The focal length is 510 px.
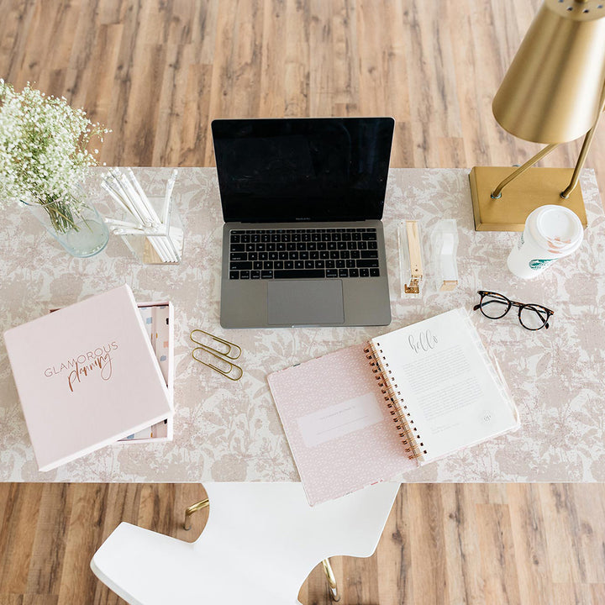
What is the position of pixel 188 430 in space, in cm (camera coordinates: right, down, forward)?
(-22, 25, 99)

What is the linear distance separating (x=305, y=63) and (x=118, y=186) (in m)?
1.56

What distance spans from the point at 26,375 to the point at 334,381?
576 mm

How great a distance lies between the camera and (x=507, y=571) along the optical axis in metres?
1.53

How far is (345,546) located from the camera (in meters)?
1.13

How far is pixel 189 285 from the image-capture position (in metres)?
1.10

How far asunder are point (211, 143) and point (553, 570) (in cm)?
188

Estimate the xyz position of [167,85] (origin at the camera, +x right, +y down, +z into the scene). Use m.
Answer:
(-0.57, -0.91, 2.16)

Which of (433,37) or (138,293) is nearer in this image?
(138,293)

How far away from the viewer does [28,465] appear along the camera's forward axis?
37.8 inches

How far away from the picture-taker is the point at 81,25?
7.47 feet

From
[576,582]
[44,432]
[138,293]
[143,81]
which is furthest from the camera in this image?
[143,81]

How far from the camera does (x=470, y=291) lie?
3.60ft

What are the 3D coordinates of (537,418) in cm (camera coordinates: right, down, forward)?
(46, 22, 100)

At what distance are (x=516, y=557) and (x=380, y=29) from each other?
2.12m

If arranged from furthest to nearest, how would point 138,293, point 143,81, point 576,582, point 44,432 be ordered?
1. point 143,81
2. point 576,582
3. point 138,293
4. point 44,432

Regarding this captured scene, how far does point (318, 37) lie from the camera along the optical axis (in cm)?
224

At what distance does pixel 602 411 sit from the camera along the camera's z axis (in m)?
1.00

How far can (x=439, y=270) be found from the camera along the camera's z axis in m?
1.10

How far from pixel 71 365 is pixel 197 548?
1.60ft

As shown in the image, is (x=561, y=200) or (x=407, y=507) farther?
(x=407, y=507)

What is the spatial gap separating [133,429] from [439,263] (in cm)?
70

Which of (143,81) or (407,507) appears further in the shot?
(143,81)
